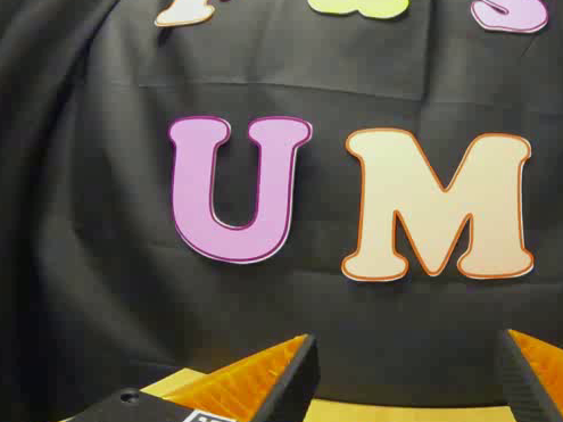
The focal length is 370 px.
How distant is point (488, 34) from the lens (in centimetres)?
58.3

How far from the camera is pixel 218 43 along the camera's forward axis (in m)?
0.763

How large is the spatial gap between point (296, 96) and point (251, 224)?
289 mm

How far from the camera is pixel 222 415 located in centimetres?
9.1

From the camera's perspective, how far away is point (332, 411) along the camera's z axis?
60.4 centimetres

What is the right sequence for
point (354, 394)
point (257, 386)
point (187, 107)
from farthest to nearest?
point (187, 107) > point (354, 394) > point (257, 386)

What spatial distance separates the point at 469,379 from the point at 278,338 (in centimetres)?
36.2

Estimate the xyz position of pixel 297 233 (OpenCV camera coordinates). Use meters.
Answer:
(0.027, 0.045, 0.634)

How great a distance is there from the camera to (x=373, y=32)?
66.3 cm

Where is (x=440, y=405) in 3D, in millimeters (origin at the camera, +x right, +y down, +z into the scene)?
(260, 436, 559)

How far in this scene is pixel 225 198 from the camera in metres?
0.694

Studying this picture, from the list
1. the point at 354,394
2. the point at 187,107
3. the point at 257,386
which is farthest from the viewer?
the point at 187,107

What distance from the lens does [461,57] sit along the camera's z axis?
1.961 ft

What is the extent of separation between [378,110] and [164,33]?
0.627m

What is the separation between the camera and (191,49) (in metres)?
0.784

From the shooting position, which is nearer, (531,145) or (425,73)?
(531,145)

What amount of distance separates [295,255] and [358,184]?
0.584 ft

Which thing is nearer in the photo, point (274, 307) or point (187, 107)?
point (274, 307)

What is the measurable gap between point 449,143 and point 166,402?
622 mm

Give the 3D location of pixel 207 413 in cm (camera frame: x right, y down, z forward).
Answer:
(-2.6, 6.2, 8.5)

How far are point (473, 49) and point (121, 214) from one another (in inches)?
33.59

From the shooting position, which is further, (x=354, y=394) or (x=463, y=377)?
(x=354, y=394)

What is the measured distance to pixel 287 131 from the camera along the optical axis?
2.119ft
